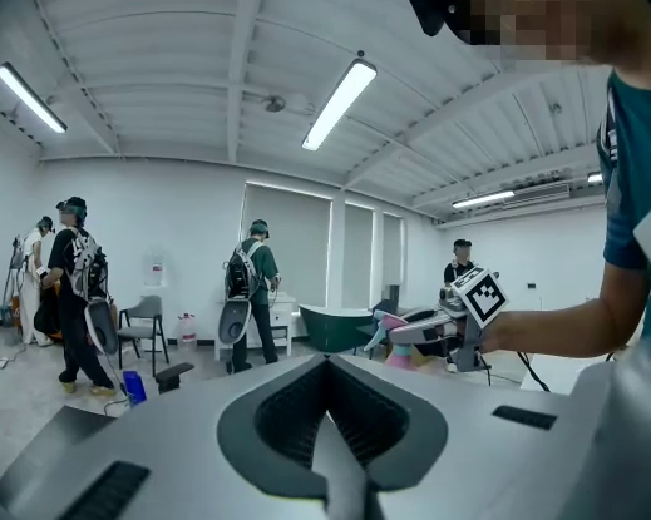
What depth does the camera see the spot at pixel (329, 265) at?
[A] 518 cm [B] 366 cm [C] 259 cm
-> [B] 366 cm
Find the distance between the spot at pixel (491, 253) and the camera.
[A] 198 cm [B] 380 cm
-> [B] 380 cm
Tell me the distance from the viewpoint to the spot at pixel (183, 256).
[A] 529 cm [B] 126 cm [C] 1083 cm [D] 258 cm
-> [D] 258 cm
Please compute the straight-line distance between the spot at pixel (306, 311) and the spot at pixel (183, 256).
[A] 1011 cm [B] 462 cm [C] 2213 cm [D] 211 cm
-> [D] 211 cm
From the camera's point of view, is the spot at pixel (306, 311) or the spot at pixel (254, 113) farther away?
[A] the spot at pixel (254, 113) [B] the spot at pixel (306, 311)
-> [B] the spot at pixel (306, 311)
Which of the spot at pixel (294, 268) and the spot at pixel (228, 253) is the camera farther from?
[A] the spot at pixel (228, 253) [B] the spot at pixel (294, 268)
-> [B] the spot at pixel (294, 268)
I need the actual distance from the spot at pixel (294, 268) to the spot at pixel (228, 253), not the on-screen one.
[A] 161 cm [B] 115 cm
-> [B] 115 cm
